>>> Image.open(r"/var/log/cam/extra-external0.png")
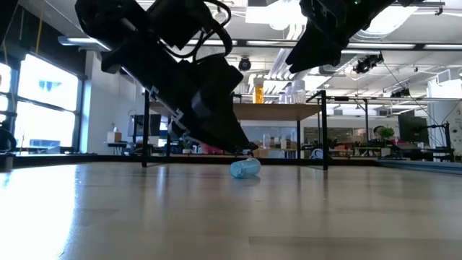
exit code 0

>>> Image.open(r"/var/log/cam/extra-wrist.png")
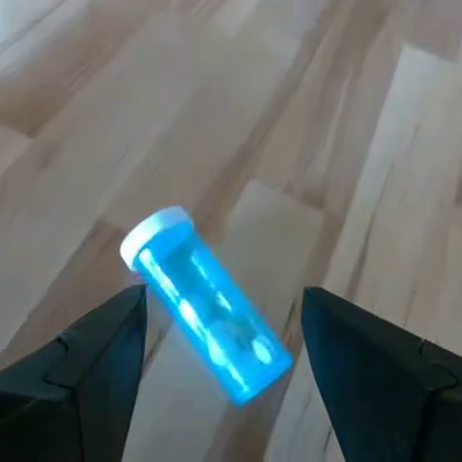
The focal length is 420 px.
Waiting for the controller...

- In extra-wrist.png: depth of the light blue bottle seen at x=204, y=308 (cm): 13.2
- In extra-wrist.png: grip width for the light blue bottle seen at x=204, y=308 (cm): 2.3
